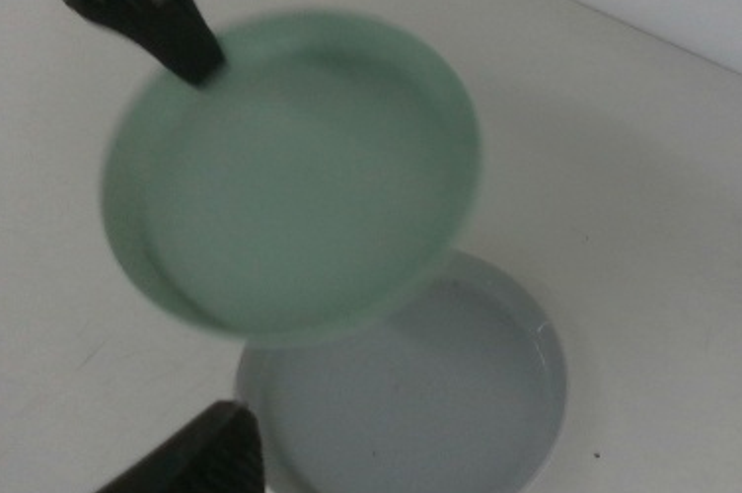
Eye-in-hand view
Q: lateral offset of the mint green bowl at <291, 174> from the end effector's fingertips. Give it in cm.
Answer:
Left 10.5 centimetres
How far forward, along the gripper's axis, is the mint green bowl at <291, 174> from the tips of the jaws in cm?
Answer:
33.3 centimetres
